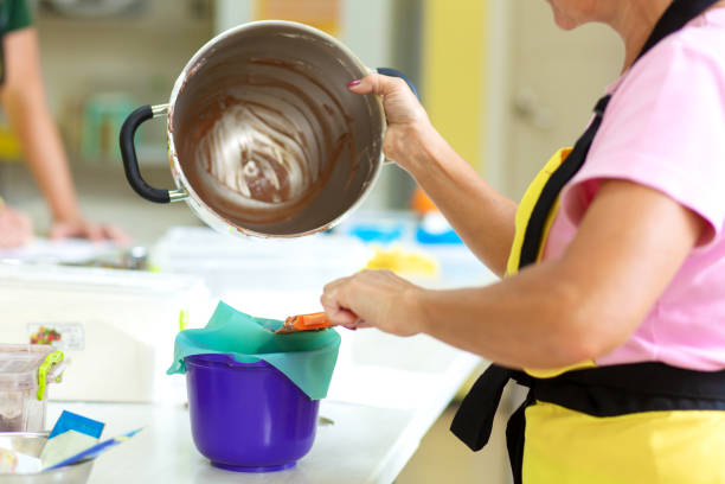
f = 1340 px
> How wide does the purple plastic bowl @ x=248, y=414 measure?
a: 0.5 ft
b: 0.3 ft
a: 0.5 ft
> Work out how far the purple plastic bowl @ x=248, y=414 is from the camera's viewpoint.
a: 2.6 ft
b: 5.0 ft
b: 5.0 ft
